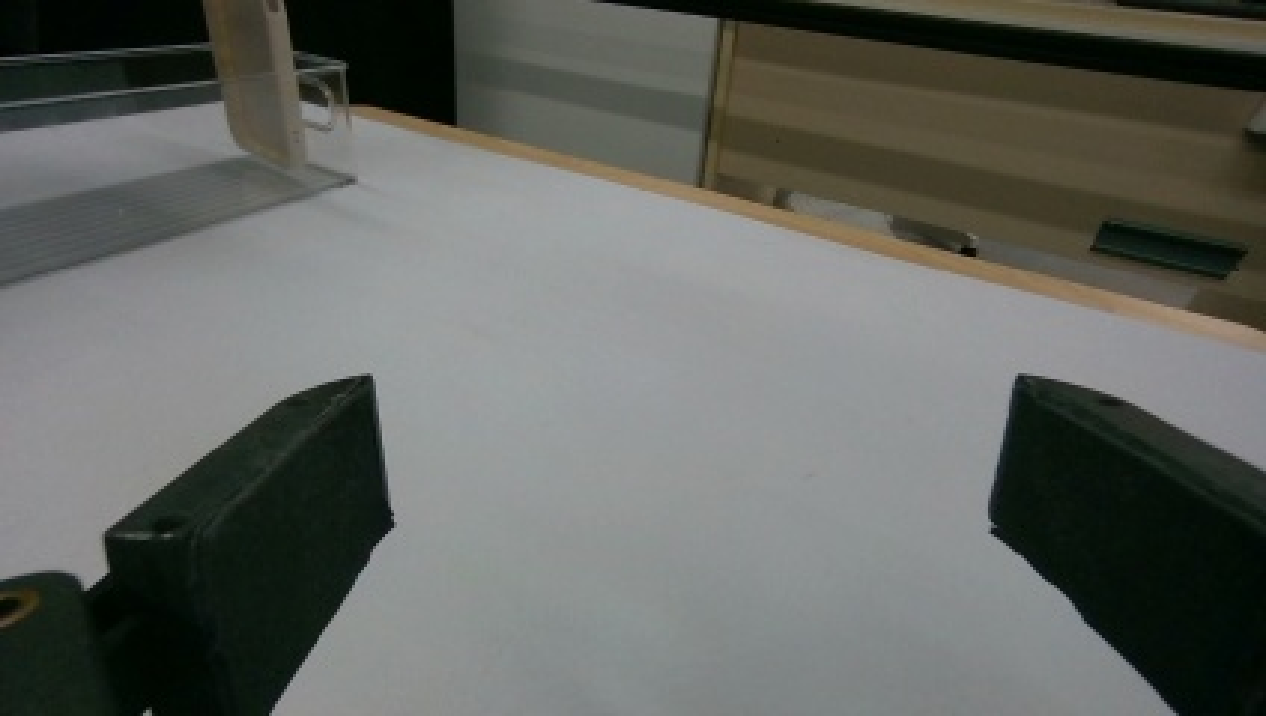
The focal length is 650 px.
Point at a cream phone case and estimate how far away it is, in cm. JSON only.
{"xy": [258, 55], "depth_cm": 37.6}
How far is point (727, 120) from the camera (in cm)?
147.8
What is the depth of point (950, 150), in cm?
127.9
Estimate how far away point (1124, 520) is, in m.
0.074
